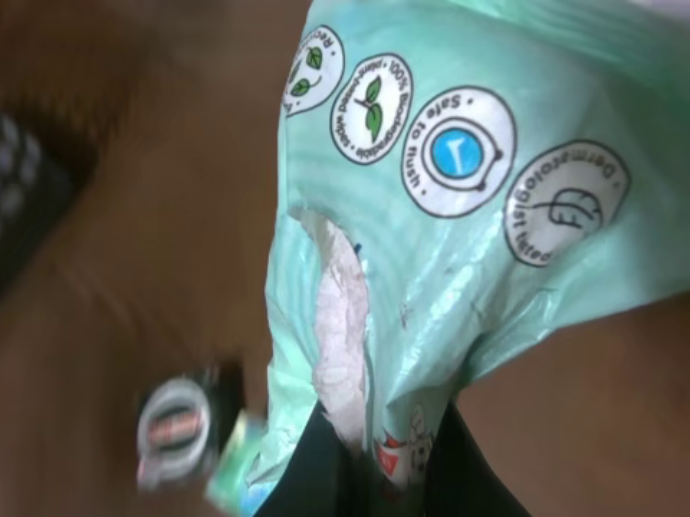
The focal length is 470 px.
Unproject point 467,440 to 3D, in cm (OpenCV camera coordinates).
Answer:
(1.9, 2.8, 7.0)

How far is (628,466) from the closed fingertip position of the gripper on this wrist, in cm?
21.7

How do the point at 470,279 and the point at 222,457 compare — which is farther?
the point at 222,457

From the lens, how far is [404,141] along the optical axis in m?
0.08

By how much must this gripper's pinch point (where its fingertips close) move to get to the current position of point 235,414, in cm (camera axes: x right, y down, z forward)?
(-7.9, 7.1, 22.6)

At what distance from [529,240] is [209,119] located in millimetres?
414

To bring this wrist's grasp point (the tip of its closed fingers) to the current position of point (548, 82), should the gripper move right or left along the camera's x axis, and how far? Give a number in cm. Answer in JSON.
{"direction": "right", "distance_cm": 2.7}

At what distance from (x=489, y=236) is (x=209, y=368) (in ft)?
0.94

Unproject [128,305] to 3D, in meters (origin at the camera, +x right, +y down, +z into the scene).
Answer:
(-0.176, 0.038, 0.390)

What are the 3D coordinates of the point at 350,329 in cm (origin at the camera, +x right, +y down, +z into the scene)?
(0.1, 1.2, 7.7)

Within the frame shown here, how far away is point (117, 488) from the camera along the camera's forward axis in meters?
0.34

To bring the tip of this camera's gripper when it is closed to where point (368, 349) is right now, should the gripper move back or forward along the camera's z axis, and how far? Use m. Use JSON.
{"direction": "back", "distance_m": 0.021}

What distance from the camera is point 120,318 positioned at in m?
0.39

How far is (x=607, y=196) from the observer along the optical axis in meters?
0.07

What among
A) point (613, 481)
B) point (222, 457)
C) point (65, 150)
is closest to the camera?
point (613, 481)

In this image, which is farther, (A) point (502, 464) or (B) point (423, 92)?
(A) point (502, 464)

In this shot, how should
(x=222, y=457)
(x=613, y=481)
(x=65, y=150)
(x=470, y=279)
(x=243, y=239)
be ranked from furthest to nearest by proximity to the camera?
(x=65, y=150) → (x=243, y=239) → (x=222, y=457) → (x=613, y=481) → (x=470, y=279)

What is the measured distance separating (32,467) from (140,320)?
13.4 centimetres

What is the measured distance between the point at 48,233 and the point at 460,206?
0.48m

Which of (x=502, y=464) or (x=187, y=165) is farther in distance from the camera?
(x=187, y=165)

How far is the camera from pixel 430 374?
0.07m

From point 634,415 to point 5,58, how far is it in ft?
2.46

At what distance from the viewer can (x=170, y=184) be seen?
0.42 m

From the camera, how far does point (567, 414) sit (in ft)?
0.83

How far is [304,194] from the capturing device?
88 millimetres

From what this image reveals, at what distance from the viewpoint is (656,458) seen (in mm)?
233
